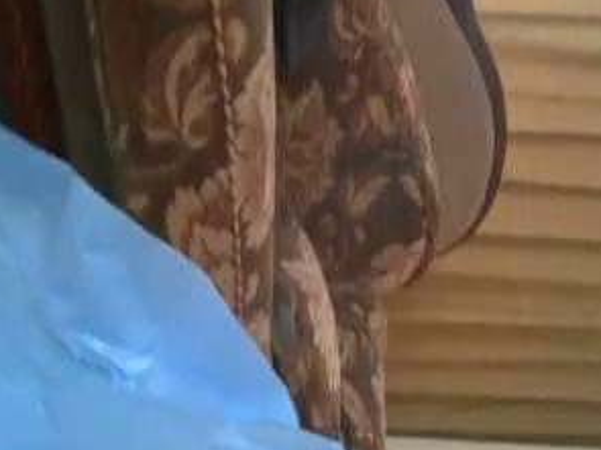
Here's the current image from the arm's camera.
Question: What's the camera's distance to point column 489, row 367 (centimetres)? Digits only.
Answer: 339.8

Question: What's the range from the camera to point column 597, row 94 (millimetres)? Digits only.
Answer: 2627

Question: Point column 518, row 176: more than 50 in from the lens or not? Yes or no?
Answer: Yes.

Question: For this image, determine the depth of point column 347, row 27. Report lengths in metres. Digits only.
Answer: 1.551

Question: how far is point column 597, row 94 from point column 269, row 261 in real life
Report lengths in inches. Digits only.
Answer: 77.2

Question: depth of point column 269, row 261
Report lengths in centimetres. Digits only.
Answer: 115.3

